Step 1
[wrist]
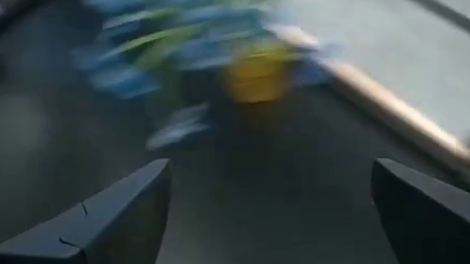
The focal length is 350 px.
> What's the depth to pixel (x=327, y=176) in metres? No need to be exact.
0.44
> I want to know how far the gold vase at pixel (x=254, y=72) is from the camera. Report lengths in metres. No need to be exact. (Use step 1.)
0.43
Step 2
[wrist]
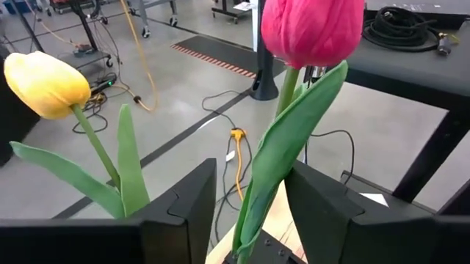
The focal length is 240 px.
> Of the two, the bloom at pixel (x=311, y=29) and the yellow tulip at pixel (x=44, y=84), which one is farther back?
yellow tulip
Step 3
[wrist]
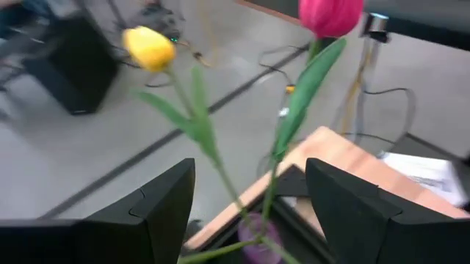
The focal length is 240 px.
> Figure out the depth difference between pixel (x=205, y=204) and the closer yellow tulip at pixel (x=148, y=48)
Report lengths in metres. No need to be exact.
1.09
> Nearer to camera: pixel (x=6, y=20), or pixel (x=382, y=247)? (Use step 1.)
pixel (x=382, y=247)
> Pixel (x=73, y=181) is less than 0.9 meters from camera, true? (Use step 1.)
Yes
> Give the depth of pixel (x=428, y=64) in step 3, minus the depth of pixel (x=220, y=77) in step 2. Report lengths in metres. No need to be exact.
-0.70
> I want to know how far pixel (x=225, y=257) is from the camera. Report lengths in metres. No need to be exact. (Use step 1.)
0.42
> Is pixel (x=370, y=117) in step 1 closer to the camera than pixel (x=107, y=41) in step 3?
Yes
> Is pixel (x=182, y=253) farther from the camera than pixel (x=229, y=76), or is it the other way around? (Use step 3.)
pixel (x=229, y=76)
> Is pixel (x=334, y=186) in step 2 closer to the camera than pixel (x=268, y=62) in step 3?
Yes
